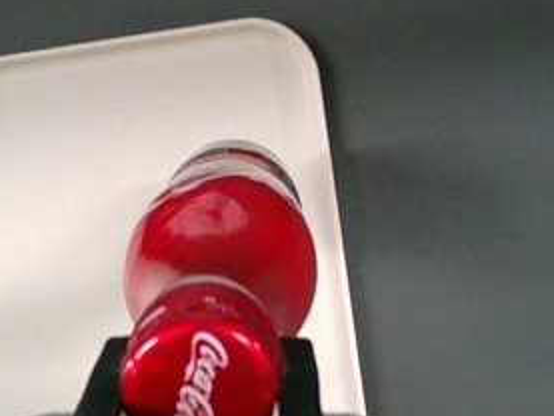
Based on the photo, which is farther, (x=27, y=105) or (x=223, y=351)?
(x=27, y=105)

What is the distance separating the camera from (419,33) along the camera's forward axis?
1.283 ft

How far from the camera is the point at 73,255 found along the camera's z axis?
1.358ft

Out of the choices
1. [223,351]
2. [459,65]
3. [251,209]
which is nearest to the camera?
[223,351]

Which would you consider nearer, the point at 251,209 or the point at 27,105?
the point at 251,209

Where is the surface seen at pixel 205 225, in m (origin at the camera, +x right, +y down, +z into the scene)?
(-0.016, 0.003, 0.168)

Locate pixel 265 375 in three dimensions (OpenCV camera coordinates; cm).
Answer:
(-0.2, 2.7, 12.9)

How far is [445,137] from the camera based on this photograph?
15.60 inches

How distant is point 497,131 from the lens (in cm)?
39.4

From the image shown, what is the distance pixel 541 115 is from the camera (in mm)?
392

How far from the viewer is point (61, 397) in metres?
0.422

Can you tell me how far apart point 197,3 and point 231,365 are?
301 mm

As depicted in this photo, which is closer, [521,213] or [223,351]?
[223,351]

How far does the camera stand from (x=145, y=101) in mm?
402

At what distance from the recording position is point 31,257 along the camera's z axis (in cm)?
41.5

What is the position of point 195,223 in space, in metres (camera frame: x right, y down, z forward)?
(-0.018, 0.003, 0.169)

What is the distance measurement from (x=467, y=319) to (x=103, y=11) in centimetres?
24.8

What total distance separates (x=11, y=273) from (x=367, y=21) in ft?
0.762

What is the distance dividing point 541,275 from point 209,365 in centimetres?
30.9

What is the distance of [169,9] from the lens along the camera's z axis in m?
0.397

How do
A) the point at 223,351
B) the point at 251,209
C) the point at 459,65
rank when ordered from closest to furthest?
the point at 223,351, the point at 251,209, the point at 459,65

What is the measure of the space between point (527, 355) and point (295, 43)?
19.7 cm

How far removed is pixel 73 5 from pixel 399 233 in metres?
0.210
